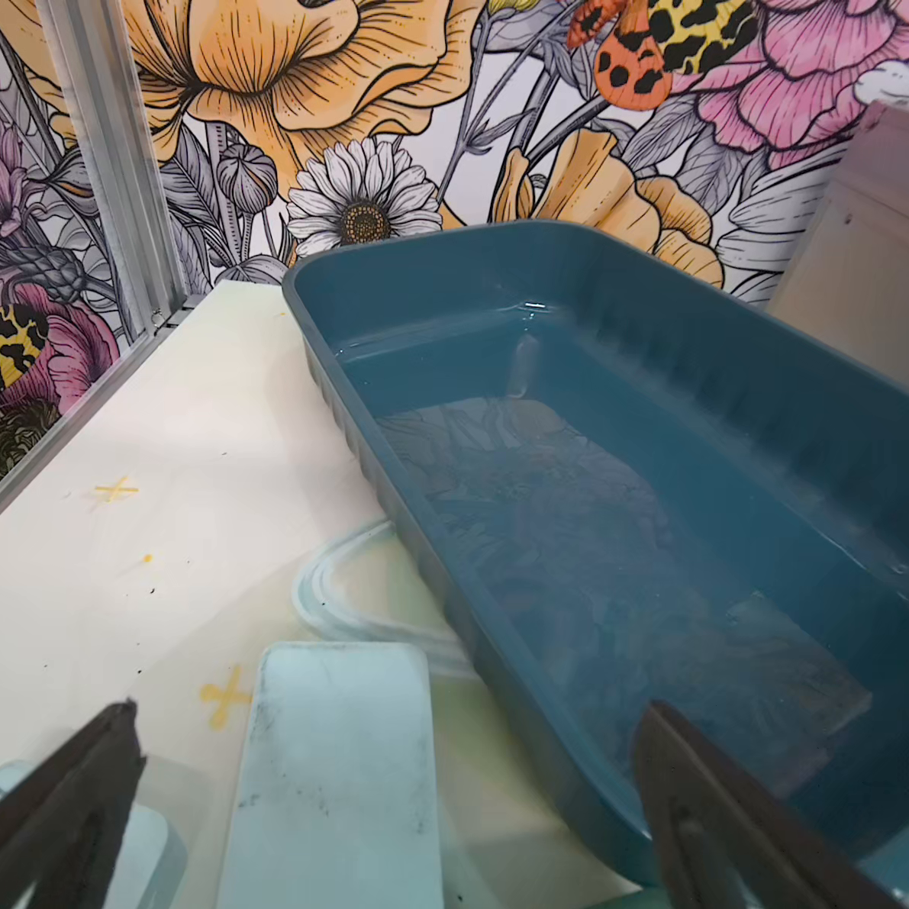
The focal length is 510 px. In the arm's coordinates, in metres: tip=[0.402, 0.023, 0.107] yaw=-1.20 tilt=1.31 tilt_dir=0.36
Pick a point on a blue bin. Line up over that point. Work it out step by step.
Blue bin: pixel (691, 520)
Going straight down, the gripper lands at: (385, 849)
Gap right in the image ≈ 0.163 m
Gap up in the image ≈ 0.143 m
Image right, in the arm's axes = (cos(yaw), sin(yaw)) = (cos(-1.20), sin(-1.20)) = (0.362, -0.932)
Image up, in the arm's axes = (-sin(yaw), cos(yaw)) = (0.932, 0.362)
Move = gap right * image right + gap up * image up = 0.163 * (0.362, -0.932) + 0.143 * (0.932, 0.362) = (0.192, -0.100) m
Target = tip + move = (0.402, 0.023) + (0.192, -0.100) = (0.594, -0.077) m
Distance to move = sqrt(0.192^2 + (-0.100)^2) = 0.216 m
Lined up to begin with (within 0.02 m)? 0.216 >= 0.02, so no
